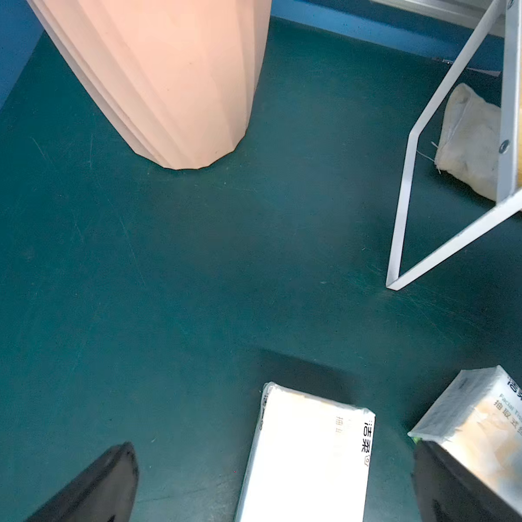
**Identify whether the cream-white tissue pack @ [305, 481] is left or right of the gripper in the image.**
Right

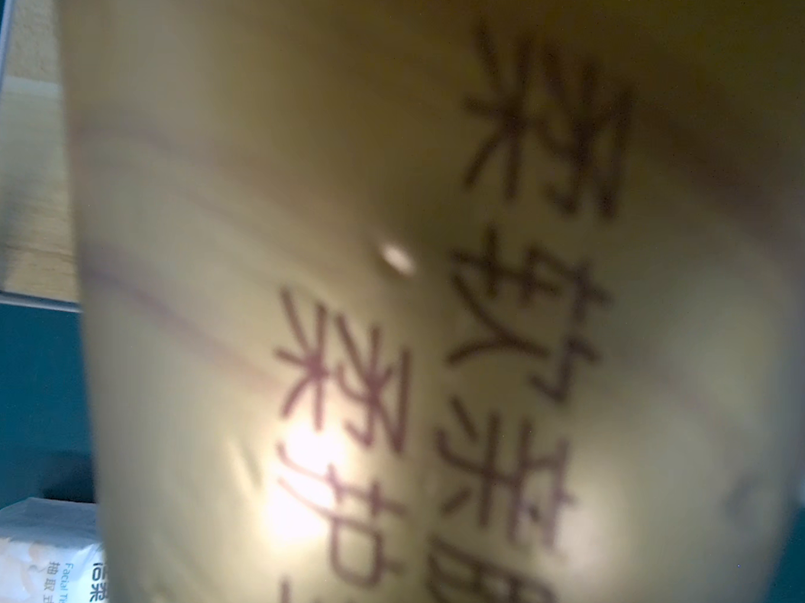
**Identify whether the cream-white tissue pack is left or right of the gripper in the image.**
Left

